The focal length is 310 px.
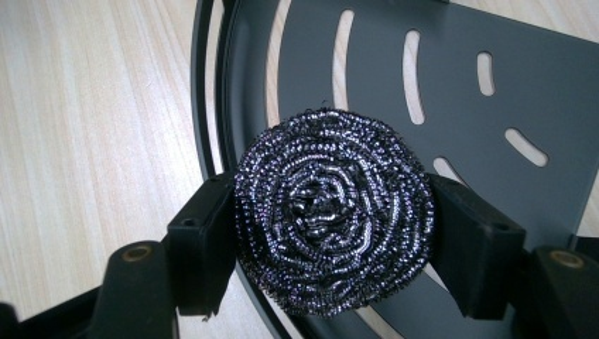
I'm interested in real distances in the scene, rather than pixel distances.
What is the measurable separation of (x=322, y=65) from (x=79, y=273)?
0.625 feet

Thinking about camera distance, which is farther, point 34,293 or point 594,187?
point 34,293

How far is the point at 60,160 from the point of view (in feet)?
0.638

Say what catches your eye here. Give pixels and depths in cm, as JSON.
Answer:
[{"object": "shelf", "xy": [537, 85], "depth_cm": 16.1}, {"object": "steel wool scourer", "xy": [334, 208], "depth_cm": 6.9}]

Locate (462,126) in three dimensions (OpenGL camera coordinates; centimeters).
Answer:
(8.8, 2.4, -16.3)

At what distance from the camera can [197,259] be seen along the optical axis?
2.57 inches

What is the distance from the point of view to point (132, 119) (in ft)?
0.629

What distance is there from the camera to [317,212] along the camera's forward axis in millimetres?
70

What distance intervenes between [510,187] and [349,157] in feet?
0.424

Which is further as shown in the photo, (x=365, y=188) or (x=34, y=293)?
(x=34, y=293)

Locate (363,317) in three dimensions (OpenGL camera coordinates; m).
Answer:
(0.034, -0.076, -0.157)

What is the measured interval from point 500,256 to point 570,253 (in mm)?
14

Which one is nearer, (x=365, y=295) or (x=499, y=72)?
(x=365, y=295)

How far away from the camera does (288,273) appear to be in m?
0.071

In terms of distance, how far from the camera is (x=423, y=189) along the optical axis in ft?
0.233

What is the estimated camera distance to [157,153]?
0.611 feet

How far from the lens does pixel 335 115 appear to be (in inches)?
3.00
